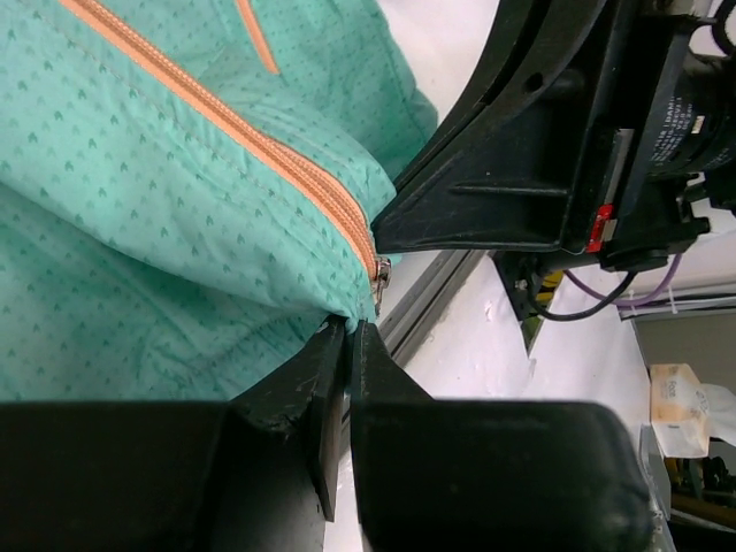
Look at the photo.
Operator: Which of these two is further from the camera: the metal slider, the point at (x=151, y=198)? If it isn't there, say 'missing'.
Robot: The metal slider.
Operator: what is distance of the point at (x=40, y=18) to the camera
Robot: 118 mm.
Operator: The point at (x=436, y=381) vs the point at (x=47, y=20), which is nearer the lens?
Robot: The point at (x=47, y=20).
